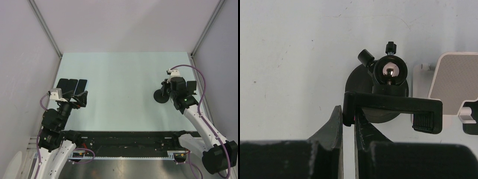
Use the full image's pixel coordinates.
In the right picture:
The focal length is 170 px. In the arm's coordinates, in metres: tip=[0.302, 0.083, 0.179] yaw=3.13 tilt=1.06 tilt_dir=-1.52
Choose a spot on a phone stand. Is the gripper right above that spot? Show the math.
Phone stand: at (390, 102)
Going straight down, the gripper lands at: (350, 110)
Error right in the image ≈ 0.033 m
Error up in the image ≈ 0.004 m
Image right, in the arm's axes = (cos(yaw), sin(yaw)) = (cos(3.13), sin(3.13)) = (-1.000, 0.012)
Image up, in the arm's axes = (-sin(yaw), cos(yaw)) = (-0.012, -1.000)
Move = error right * image right + error up * image up = 0.033 * (-1.000, 0.012) + 0.004 * (-0.012, -1.000) = (-0.033, -0.004) m
New position = tip + move = (0.302, 0.083) + (-0.033, -0.004) = (0.269, 0.079) m
Length of the move = sqrt((-0.033)^2 + (-0.004)^2) = 0.033 m
Lined up (within 0.02 m)? 0.033 >= 0.02, so no
